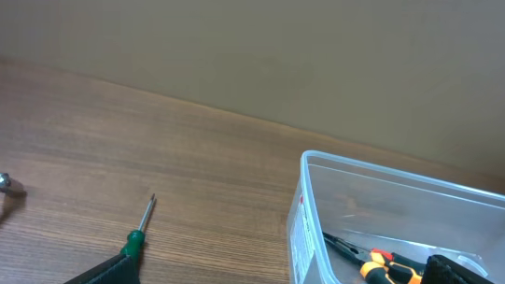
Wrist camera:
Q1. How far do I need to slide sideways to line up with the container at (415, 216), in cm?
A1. 17.1 cm right

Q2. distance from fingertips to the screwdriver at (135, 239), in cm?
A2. 22.7 cm

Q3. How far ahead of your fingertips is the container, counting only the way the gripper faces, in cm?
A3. 24.8 cm

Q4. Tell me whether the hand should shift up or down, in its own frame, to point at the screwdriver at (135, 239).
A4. down

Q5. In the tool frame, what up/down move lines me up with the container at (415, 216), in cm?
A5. 16.0 cm down

